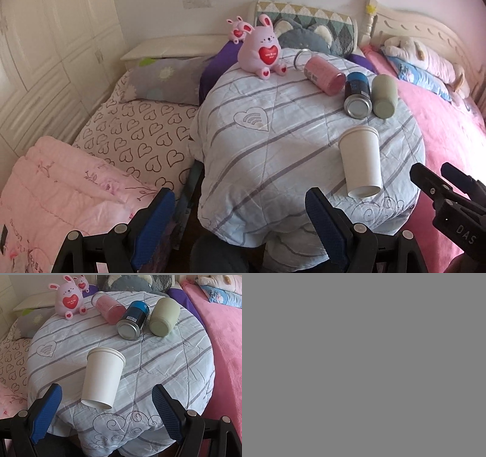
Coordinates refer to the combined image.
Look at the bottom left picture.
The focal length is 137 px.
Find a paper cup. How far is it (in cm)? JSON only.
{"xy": [102, 377], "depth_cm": 21.4}
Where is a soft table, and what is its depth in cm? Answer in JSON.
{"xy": [175, 358], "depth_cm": 28.4}
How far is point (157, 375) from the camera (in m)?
0.259
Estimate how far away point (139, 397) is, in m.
0.234
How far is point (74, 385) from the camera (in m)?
0.270
